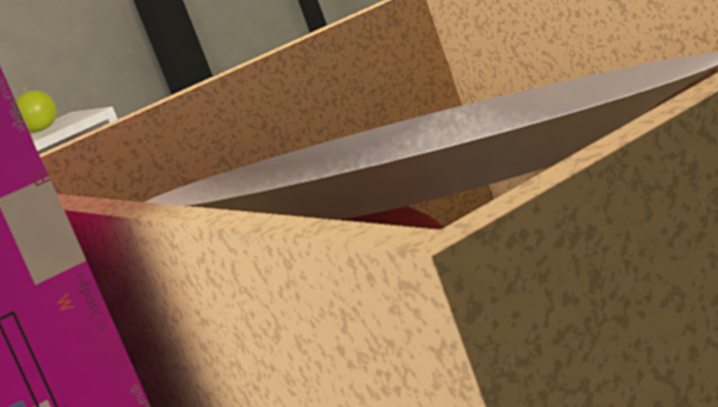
Give the depth of the point at <630, 151> relative to the camera. -> approximately 0.262 metres
How far is it from the point at <480, 89> over to the plate located at <451, 160>? -> approximately 0.305 metres
depth of the plate located at <451, 160> -> approximately 0.401 metres
Which object has the greater depth, the point at <321, 139> or the point at <82, 122>? -> the point at <82, 122>
